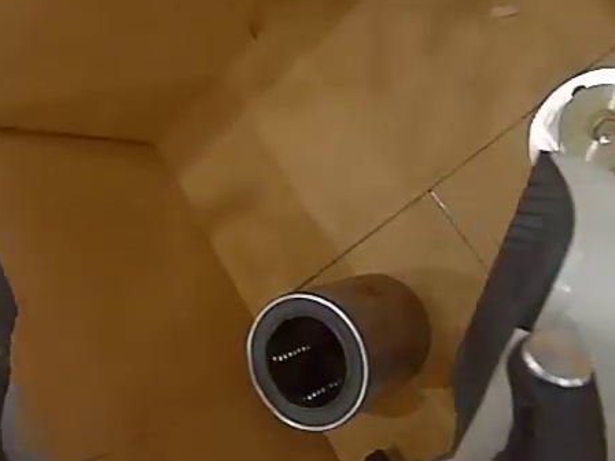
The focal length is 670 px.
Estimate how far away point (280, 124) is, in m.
0.325
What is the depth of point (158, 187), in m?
0.335
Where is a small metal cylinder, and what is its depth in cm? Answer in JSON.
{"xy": [320, 353], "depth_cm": 24.6}
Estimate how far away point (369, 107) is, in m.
0.302
